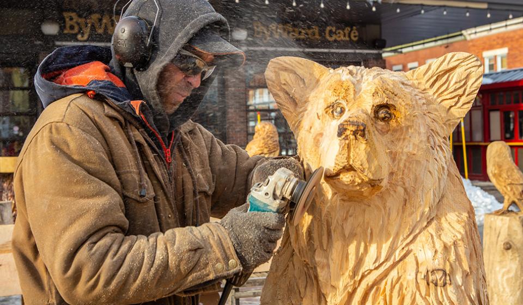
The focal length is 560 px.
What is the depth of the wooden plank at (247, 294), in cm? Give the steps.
Edge pixels: (234, 295), (261, 293)
Physical span ≈ 18.0 cm
Span in the image = sqrt((261 - 234)^2 + (295 - 293)^2) = 27 px
Distance = focal length * physical span / span in the image = 560 * 18.0 / 27 = 373.3 cm
